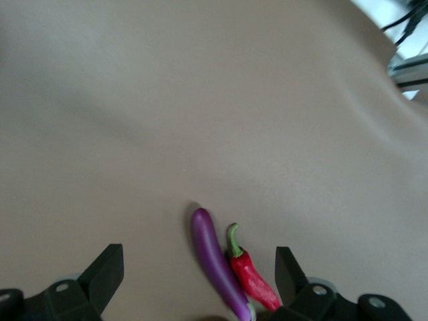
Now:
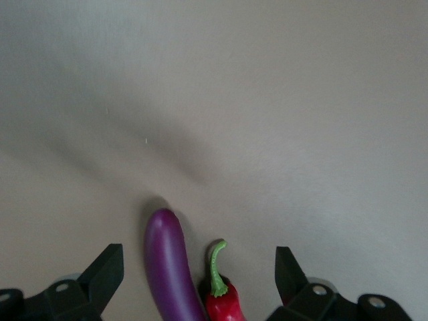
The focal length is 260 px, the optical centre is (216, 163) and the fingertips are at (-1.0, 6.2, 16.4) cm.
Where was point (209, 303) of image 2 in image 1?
[233, 262]
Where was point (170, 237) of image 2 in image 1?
[206, 226]
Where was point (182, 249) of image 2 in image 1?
[214, 234]
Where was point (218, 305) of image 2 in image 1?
[238, 262]
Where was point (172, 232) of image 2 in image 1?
[207, 222]
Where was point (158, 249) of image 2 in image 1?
[201, 232]
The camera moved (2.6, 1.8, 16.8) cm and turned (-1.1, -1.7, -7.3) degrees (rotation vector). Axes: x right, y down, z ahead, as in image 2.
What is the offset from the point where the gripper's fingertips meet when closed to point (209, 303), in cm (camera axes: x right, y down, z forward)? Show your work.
In image 1: (233, 262)
Lens distortion: small
Without the rotation = (233, 262) rotated by (1.1, 1.7, 7.3) degrees = (228, 258)
Disparity in y = 258 − 303 = -45 px
Pixels from centre = 258 − 163 = 95 px
Depth = (focal length × move down − pixels from centre × move ahead) ÷ disparity = (260 × 1.8 − 95 × 16.8) ÷ (-45) = (468 − 1596) ÷ (-45) = -1128 ÷ (-45) = 25.1 cm
Right of the camera ≈ -0.6 cm
Down from the camera ≈ 13.7 cm
Offset = (right, down, depth) − fingertips = (-0.6, 13.7, 25.1) − (-1.0, 6.2, 16.4) = (0.4, 7.5, 8.7) cm
Between the fingers? no
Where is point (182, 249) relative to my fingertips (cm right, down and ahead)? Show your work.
In image 1: (214, 234)
Lens distortion: small
Without the rotation = (214, 234) rotated by (1.1, 1.7, 7.3) degrees = (213, 228)
Disparity in x = 213 − 182 = 31 px
Pixels from centre = 213 − 216 = -3 px
Depth = (focal length × move right − pixels from centre × move ahead) ÷ disparity = (260 × 2.6 − (-3) × 16.8) ÷ 31 = (676 − (-50.4)) ÷ 31 = 726.4 ÷ 31 = 23.4 cm
Right of the camera = (x − centre x) × depth ÷ focal length = (182 − 216) × 23.4 ÷ 260 = -3.1 cm
Down from the camera = (y − centre y) × depth ÷ focal length = (249 − 163) × 23.4 ÷ 260 = 7.7 cm
Offset = (right, down, depth) − fingertips = (-3.1, 7.7, 23.4) − (-1.0, 6.2, 16.4) = (-2.1, 1.5, 7.0) cm
Between the fingers? no
